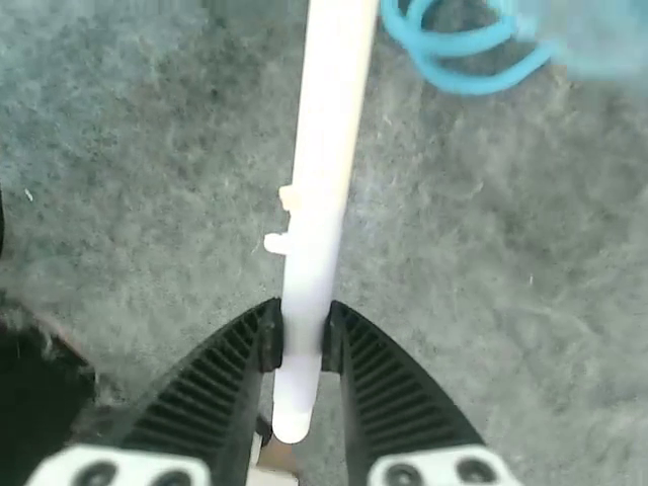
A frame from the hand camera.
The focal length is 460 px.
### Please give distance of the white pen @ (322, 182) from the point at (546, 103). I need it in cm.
10.5 cm.

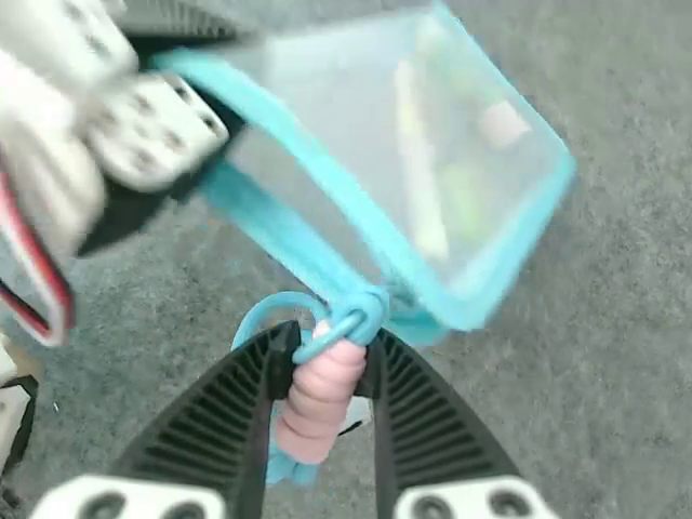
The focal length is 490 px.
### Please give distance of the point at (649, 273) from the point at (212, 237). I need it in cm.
27.9 cm.

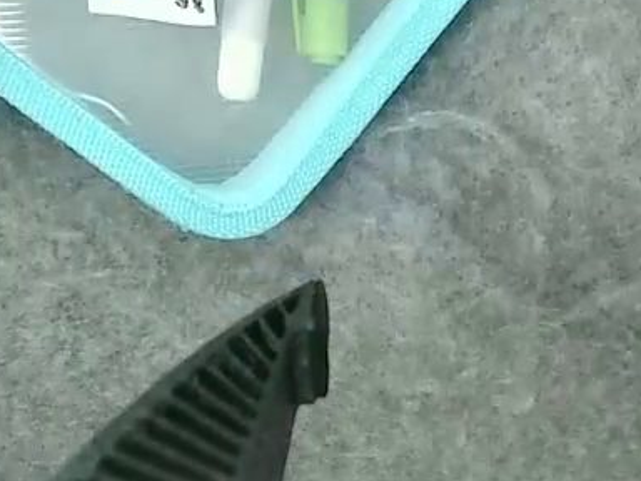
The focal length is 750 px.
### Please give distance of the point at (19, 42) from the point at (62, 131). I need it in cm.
2.7 cm.

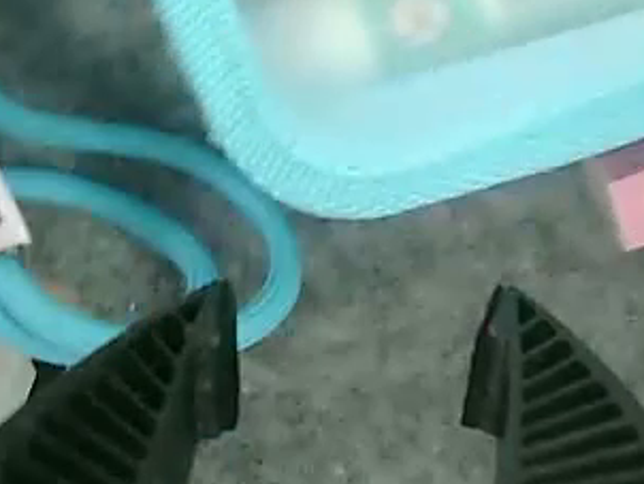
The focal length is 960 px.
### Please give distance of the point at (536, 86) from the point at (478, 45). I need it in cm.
1.2 cm.

